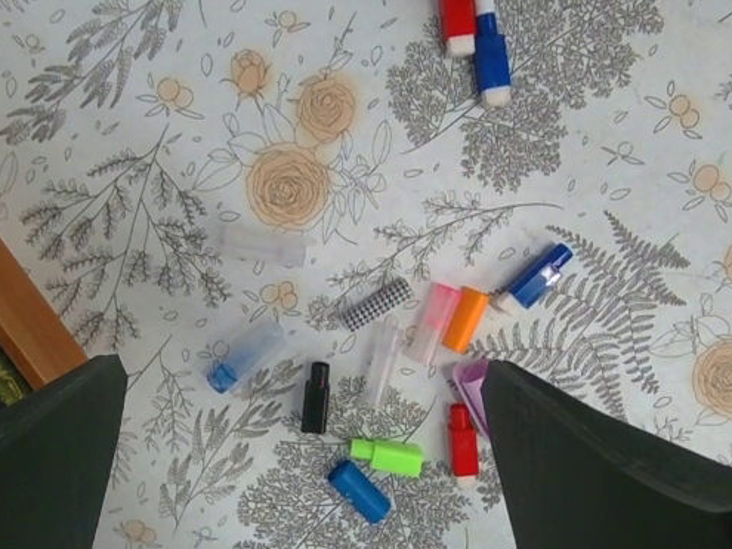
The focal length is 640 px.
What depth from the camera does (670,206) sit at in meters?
0.32

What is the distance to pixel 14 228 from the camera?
0.969 ft

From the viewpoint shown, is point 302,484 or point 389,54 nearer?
point 389,54

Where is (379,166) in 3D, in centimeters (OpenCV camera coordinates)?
(0.6, -5.1, 30.3)

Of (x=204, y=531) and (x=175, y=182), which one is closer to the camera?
(x=175, y=182)

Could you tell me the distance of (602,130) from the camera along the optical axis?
0.31 m

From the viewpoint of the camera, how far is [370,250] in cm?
30.8

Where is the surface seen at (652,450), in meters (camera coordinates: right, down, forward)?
(0.041, 0.025, 0.093)

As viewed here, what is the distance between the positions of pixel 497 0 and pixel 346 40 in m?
0.07

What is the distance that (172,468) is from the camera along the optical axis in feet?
1.03

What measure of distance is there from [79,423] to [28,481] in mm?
21

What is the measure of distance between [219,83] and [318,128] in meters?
0.05

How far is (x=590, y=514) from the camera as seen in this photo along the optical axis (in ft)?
0.31

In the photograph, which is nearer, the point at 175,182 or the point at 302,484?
the point at 175,182

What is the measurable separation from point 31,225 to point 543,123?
0.817 feet

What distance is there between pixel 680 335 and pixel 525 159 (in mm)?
116

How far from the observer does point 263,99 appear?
11.67 inches

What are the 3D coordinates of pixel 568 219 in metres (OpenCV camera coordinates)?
(0.096, -0.026, 0.312)

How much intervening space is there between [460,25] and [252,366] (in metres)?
0.18

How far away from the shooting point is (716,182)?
1.032 feet

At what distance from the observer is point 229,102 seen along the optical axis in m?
0.30
